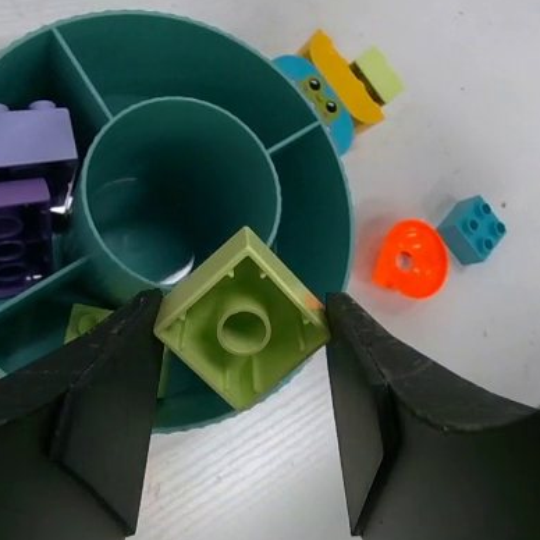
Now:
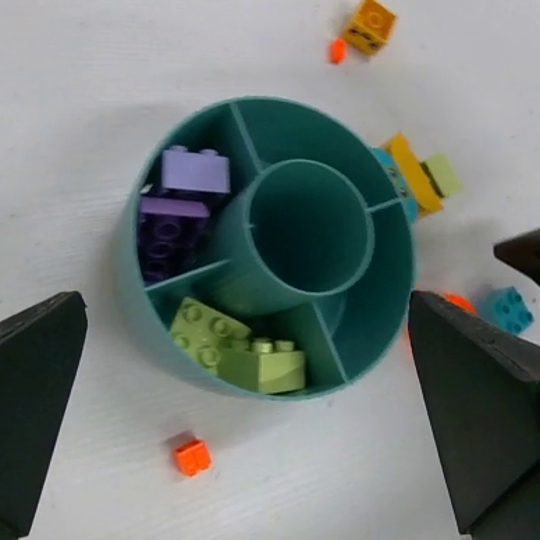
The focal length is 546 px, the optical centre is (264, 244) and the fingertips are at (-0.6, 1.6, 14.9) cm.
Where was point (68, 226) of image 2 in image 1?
out of view
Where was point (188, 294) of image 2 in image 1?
[72, 299]
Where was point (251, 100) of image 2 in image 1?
[82, 21]
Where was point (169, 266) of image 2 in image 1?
[32, 266]
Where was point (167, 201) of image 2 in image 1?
out of view
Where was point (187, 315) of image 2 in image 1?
[78, 327]
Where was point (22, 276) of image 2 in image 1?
out of view
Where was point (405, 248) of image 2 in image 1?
[336, 180]
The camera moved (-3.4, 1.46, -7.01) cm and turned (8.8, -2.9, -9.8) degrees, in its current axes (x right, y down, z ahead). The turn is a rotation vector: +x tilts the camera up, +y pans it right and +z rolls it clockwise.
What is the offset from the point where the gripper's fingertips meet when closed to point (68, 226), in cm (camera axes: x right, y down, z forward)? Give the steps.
In image 1: out of view, so can't triangulate
Depth by eye ~ 31.3 cm
Right of the camera = (x - centre x) * depth / focal length = (68 - 264) * 31.3 / 546 = -11.2 cm
Down from the camera = (y - centre y) * depth / focal length = (226 - 244) * 31.3 / 546 = -1.0 cm
From the fingertips = (right, down, depth) - fingertips = (-11.2, -1.0, 31.3) - (-0.6, 1.6, 14.9) = (-10.6, -2.6, 16.4) cm
If I closed now, would that point be between the fingertips? no
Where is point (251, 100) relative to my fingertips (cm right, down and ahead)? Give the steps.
In image 1: (82, 21)
Lens distortion: small
Corrected for the turn = (82, 21) rotated by (-8.8, 2.9, 9.8) degrees = (151, 93)
Shift in x = 151 - 251 = -100 px
Pixels from centre = 151 - 264 = -113 px
Depth = (focal length * move right - pixels from centre * move ahead) / shift = (546 * (-3.4) - (-113) * (-7.01)) / (-100) = (-1856.4 - 792.13) / (-100) = -2648.53 / (-100) = 26.5 cm
Right of the camera = (x - centre x) * depth / focal length = (251 - 264) * 26.5 / 546 = -0.6 cm
Down from the camera = (y - centre y) * depth / focal length = (100 - 244) * 26.5 / 546 = -7.0 cm
From the fingertips = (right, down, depth) - fingertips = (-0.6, -7.0, 26.5) - (-0.6, 1.6, 14.9) = (0.0, -8.6, 11.6) cm
If I closed now, would that point be between the fingertips? no
